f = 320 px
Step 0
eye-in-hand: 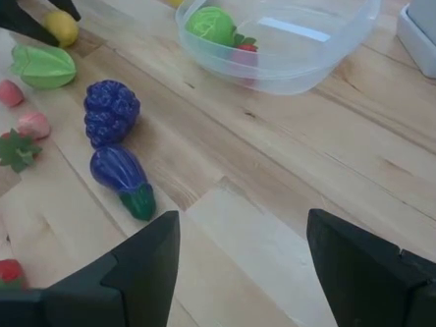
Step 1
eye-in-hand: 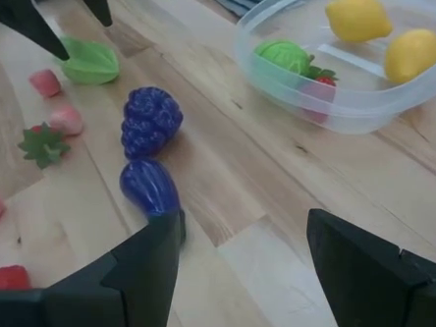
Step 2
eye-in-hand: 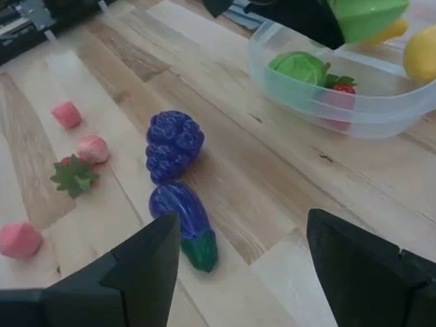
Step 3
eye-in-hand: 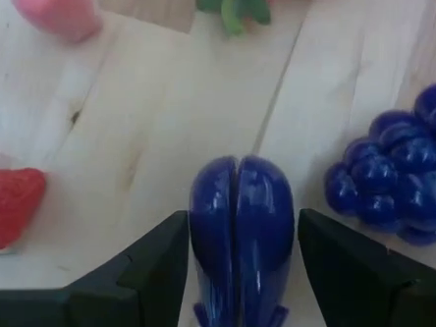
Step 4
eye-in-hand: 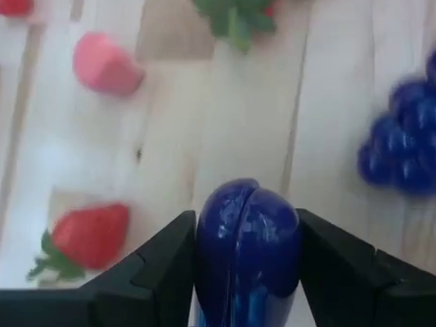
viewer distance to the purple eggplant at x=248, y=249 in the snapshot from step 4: 81 millimeters
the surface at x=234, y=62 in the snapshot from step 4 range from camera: 151 millimeters
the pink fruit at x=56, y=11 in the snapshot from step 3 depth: 118 millimeters
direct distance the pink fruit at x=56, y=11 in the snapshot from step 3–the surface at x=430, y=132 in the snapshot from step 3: 131 millimeters
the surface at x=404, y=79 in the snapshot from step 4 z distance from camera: 125 millimeters
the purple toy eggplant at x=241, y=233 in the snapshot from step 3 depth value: 93 millimeters
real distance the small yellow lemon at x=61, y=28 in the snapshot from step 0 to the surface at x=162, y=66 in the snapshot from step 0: 143 millimeters
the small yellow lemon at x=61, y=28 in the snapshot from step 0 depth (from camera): 384 millimeters
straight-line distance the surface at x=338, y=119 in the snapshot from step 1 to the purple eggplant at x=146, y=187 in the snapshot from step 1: 146 millimeters
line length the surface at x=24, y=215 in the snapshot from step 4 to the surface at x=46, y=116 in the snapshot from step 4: 61 millimeters
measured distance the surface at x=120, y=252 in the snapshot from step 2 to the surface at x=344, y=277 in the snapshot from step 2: 56 millimeters
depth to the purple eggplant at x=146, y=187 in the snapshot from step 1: 223 millimeters
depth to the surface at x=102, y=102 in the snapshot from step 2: 390 millimeters
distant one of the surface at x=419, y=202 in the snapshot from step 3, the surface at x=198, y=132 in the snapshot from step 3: The surface at x=198, y=132 in the snapshot from step 3
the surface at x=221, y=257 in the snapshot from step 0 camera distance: 221 millimeters
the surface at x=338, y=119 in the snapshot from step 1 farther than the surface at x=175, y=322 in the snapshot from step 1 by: 39 millimeters
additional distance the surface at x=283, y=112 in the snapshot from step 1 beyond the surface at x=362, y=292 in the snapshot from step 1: 216 millimeters
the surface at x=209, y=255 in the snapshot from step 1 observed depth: 216 millimeters
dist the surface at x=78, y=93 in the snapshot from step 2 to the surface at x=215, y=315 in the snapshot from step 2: 340 millimeters
